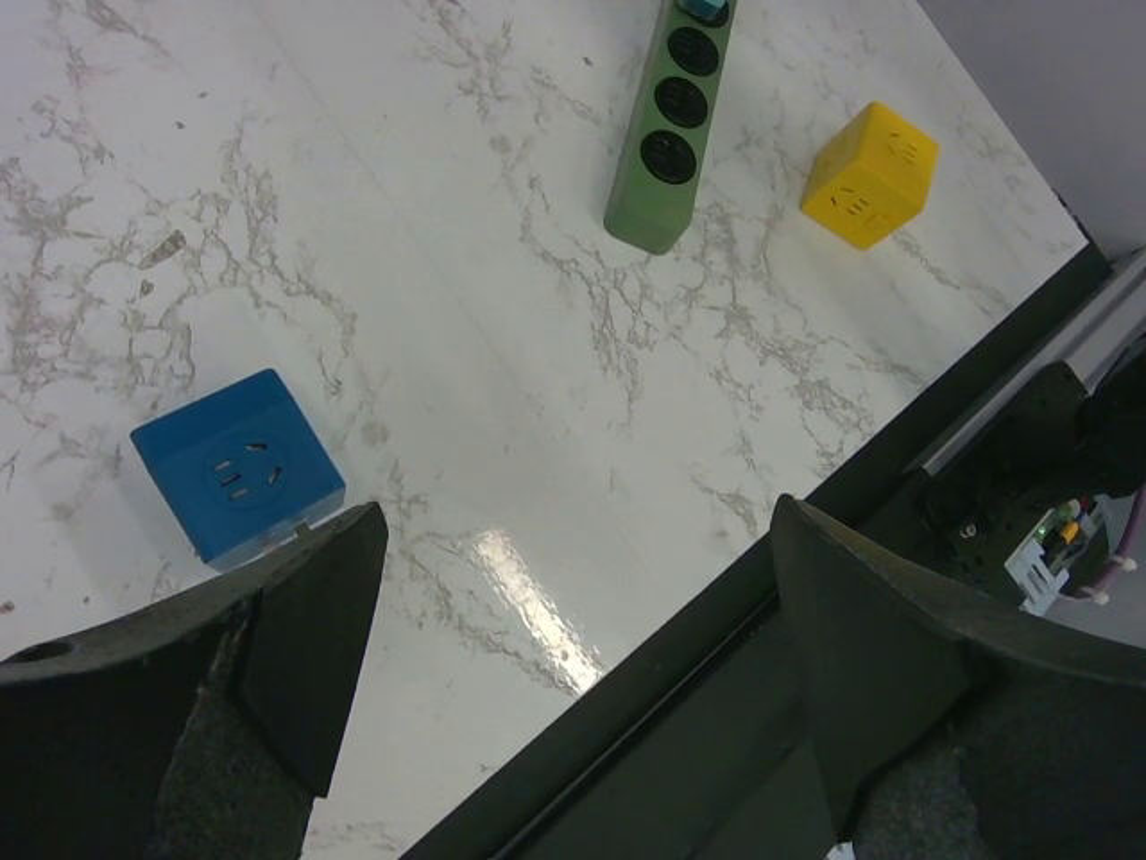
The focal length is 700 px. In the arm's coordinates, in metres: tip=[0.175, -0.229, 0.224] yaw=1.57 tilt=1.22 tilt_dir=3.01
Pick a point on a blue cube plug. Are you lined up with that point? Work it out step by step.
Blue cube plug: at (237, 461)
Spot straight below the gripper: (434, 603)
Gap right in the picture ≈ -0.088 m
Gap up in the picture ≈ 0.046 m
Picture right, in the arm's axes = (cos(yaw), sin(yaw)) = (cos(1.57), sin(1.57)) = (0.001, 1.000)
Picture up, in the arm's axes = (-sin(yaw), cos(yaw)) = (-1.000, 0.001)
Move = gap right * picture right + gap up * picture up = -0.088 * (0.001, 1.000) + 0.046 * (-1.000, 0.001) = (-0.046, -0.088) m
New position = tip + move = (0.175, -0.229) + (-0.046, -0.088) = (0.129, -0.317) m
Length of the move = sqrt((-0.046)^2 + (-0.088)^2) = 0.099 m
Lined up (within 0.02 m)? 0.099 >= 0.02, so no
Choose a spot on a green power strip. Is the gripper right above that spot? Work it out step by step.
Green power strip: at (663, 156)
Spot straight below the gripper: (434, 603)
Gap right in the picture ≈ 0.113 m
Gap up in the picture ≈ 0.261 m
Picture right, in the arm's axes = (cos(yaw), sin(yaw)) = (cos(1.57), sin(1.57)) = (0.001, 1.000)
Picture up, in the arm's axes = (-sin(yaw), cos(yaw)) = (-1.000, 0.001)
Move = gap right * picture right + gap up * picture up = 0.113 * (0.001, 1.000) + 0.261 * (-1.000, 0.001) = (-0.261, 0.113) m
New position = tip + move = (0.175, -0.229) + (-0.261, 0.113) = (-0.086, -0.116) m
Length of the move = sqrt((-0.261)^2 + 0.113^2) = 0.284 m
Lined up (within 0.02 m)? 0.284 >= 0.02, so no
